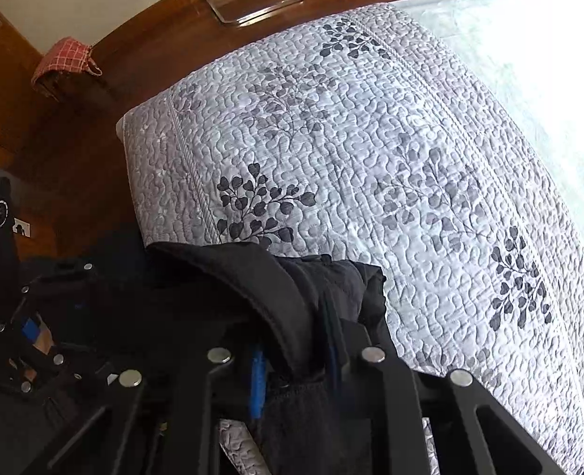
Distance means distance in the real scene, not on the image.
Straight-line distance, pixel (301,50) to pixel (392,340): 58.6 cm.
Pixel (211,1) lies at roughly 140.0 cm from the camera.
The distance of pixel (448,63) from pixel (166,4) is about 192.1 cm.
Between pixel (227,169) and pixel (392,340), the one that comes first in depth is pixel (392,340).
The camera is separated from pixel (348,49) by 52.1 cm.
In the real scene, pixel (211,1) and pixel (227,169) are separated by 176.9 cm, point to point.
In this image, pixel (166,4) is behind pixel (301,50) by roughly 83.1 cm.
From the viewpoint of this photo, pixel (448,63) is 48.4 cm away.
